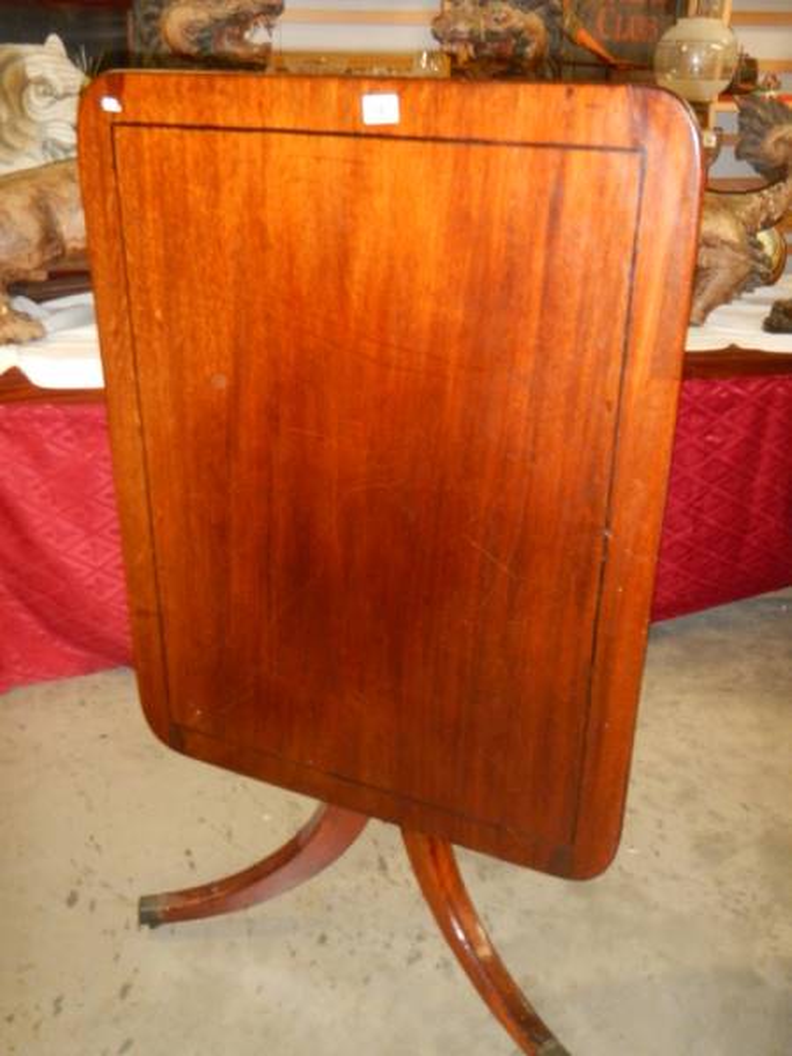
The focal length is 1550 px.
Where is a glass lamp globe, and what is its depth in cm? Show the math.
Position in the image: (696, 58)
Edges: (676, 94), (718, 18)
Size in pixels = √((718 − 676)² + (94 − 18)²) = 87 px
Physical size ≈ 17.0 cm
Depth = focal length × physical size ÷ size in pixels = 1550 × 17.0 ÷ 87 = 302.9 cm
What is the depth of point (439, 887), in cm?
218.1
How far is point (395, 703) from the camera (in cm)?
194.7
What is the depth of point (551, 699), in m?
1.86
